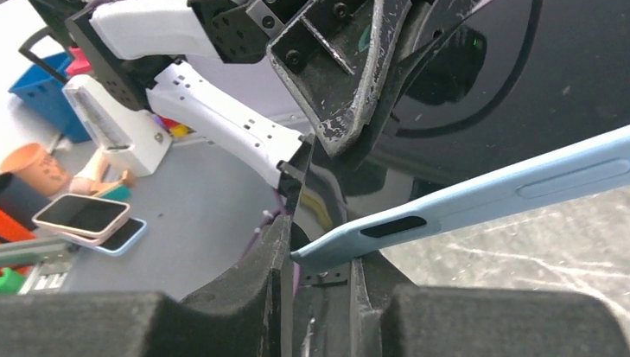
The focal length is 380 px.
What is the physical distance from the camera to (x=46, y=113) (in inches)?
95.80

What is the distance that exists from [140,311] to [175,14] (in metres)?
0.34

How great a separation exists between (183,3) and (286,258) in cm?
28.3

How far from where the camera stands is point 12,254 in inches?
27.47

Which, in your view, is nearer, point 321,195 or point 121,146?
point 321,195

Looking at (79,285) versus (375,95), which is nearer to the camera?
(375,95)

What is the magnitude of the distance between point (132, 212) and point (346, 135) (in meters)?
0.68

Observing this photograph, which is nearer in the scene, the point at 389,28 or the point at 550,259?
the point at 389,28

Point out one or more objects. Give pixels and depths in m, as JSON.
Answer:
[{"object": "case", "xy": [520, 188], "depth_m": 0.073}]

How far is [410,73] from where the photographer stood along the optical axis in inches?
5.85

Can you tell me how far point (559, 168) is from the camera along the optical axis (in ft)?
0.23

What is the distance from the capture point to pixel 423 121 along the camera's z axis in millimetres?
122

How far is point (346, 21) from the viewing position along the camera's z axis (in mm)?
169

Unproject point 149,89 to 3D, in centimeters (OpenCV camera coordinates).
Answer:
(-19.5, -10.6, 45.9)

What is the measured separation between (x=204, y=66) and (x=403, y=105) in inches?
25.65

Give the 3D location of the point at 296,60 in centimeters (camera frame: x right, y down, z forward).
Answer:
(-0.8, -5.4, 17.4)

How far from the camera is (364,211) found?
10.9 cm

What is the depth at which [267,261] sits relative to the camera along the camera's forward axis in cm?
10.1
